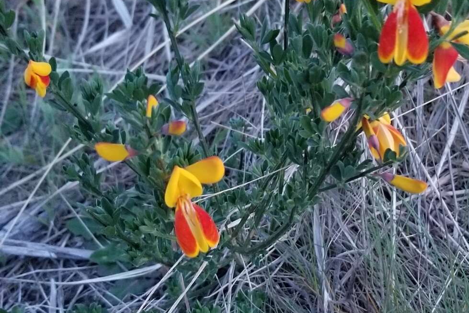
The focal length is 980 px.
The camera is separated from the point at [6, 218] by 0.652 m.
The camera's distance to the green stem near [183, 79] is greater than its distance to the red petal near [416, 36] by 0.118 m.
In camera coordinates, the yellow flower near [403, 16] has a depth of 0.368 m.
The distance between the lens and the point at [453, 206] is 0.588 m.
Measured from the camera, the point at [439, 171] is 0.582 m away.
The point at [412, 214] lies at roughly 0.556 m from the camera.
